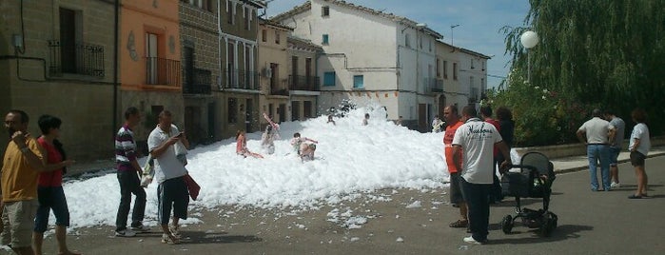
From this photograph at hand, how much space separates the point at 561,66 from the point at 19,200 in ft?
71.6

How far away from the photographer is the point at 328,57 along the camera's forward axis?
49031mm

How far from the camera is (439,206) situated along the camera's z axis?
431 inches

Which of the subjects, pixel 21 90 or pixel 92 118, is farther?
pixel 92 118

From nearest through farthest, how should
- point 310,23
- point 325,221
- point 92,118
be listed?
point 325,221, point 92,118, point 310,23

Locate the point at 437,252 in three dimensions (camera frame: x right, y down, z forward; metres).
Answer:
(1.20, 1.44, 7.43)

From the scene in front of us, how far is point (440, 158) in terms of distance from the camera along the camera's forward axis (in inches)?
703

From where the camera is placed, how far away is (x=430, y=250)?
7.53m

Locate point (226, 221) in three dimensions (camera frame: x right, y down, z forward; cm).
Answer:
(-161, 143, 990)

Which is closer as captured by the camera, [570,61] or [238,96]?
[570,61]

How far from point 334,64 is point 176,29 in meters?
24.2

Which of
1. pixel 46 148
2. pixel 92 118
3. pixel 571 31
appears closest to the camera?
pixel 46 148

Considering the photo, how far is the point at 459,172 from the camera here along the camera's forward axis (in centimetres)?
805

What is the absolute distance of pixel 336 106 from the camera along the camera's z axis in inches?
1914

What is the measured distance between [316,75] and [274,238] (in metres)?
40.7

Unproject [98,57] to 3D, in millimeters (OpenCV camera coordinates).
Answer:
(-7413, -2215, 20516)

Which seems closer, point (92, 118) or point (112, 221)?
point (112, 221)

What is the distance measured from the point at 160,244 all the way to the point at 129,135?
1.47m

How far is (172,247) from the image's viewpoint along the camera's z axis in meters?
7.88

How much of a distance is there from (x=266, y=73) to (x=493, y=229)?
3051 centimetres

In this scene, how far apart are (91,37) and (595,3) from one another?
18.2m

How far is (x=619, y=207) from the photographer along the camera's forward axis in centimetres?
1036

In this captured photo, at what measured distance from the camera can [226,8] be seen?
31.1 m
